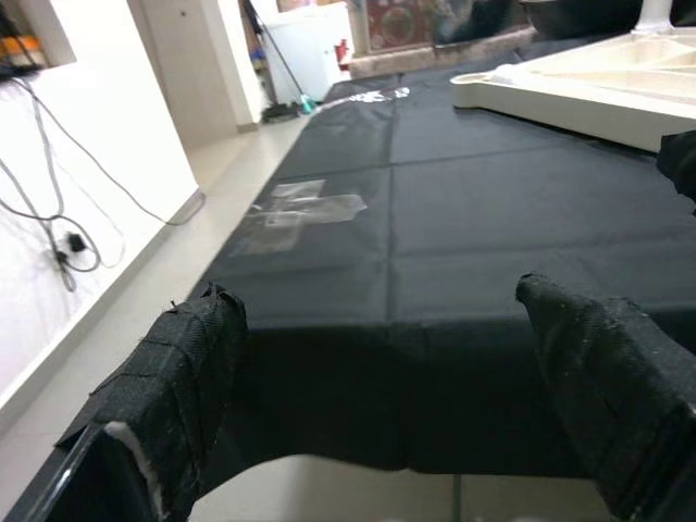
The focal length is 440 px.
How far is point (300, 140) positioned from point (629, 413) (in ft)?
2.04

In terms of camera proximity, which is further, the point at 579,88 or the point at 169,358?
the point at 579,88

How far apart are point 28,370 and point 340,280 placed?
146.0cm

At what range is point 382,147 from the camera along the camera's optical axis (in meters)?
0.56

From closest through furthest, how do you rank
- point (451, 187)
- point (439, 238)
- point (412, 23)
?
point (439, 238)
point (451, 187)
point (412, 23)

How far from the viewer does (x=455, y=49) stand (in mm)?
1265

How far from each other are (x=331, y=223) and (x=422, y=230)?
0.09 meters

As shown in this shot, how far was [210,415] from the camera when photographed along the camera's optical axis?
0.265 feet

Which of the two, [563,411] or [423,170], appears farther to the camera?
[423,170]

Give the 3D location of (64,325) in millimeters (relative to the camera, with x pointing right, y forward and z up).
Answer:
(-964, 1498, -222)

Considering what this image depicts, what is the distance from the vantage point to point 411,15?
4.161ft

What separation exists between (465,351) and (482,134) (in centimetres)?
37.1

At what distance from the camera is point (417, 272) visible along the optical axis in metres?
0.30

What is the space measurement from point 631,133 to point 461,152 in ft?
0.54

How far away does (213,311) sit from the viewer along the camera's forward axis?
88 mm

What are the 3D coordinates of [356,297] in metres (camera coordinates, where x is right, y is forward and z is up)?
(0.004, 0.290, -0.024)

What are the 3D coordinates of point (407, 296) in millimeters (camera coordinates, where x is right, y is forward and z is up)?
(37, 282, -23)

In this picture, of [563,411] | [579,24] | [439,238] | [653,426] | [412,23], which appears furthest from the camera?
[412,23]

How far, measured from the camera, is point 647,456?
63 mm

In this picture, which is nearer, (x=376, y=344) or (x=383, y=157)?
(x=376, y=344)

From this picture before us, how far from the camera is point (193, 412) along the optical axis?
7.4 cm

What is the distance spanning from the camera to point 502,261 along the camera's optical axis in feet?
0.97
